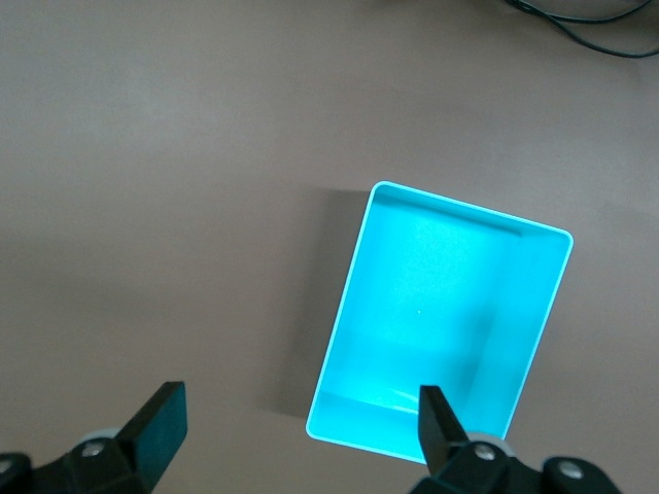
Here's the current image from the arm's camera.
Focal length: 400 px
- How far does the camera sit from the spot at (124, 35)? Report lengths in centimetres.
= 51.4
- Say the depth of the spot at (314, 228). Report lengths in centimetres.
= 54.7
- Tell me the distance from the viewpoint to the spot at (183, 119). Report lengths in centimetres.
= 52.8
